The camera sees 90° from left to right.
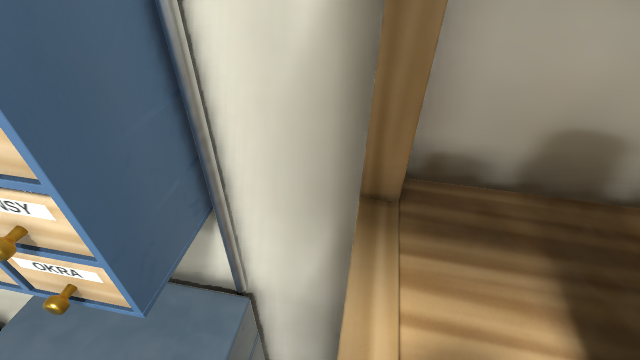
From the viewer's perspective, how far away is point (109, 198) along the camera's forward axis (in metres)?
0.237

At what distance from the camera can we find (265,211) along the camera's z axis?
41.4cm

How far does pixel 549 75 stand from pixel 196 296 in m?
0.529

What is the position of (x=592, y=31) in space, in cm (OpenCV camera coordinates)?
(19.3, -10.5, 22.7)

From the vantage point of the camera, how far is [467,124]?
0.288 meters

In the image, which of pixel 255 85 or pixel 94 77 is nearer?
pixel 94 77

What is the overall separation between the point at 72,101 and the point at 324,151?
210 mm

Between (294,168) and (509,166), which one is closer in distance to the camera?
(509,166)

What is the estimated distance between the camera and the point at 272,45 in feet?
0.902

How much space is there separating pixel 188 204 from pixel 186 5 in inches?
7.58

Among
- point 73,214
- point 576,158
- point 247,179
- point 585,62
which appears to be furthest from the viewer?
point 247,179

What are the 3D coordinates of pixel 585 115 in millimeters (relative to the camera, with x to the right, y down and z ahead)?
(219, -53, 264)

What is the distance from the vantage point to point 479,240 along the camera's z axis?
0.816 feet

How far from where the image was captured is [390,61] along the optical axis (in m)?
0.206

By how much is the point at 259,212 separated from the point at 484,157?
0.882ft

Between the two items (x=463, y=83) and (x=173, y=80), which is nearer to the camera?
(x=463, y=83)

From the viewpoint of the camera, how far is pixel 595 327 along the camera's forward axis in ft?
0.649

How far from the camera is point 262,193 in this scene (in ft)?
1.293

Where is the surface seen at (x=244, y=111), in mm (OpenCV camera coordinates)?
(-76, -69, 323)

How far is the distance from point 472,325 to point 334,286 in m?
0.317

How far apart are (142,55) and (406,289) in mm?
263

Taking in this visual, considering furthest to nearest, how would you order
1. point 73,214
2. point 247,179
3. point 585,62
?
point 247,179, point 585,62, point 73,214

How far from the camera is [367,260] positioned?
23.3 cm
